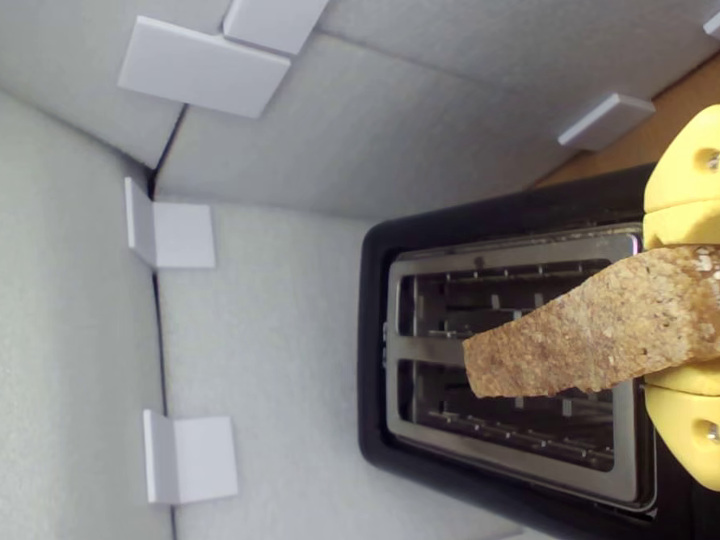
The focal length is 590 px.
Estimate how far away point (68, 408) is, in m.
0.436
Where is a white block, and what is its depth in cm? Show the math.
Position in the image: (184, 65)
Endpoints: (127, 50), (276, 88)
Span in the image = sqrt((276 - 127)^2 + (88 - 50)^2) = 154 px
True span ≈ 12.0 cm
Distance from the camera = focal length * true span / span in the image = 590 * 12.0 / 154 = 46.0 cm
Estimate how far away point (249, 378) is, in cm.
62.5
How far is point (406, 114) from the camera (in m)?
0.574
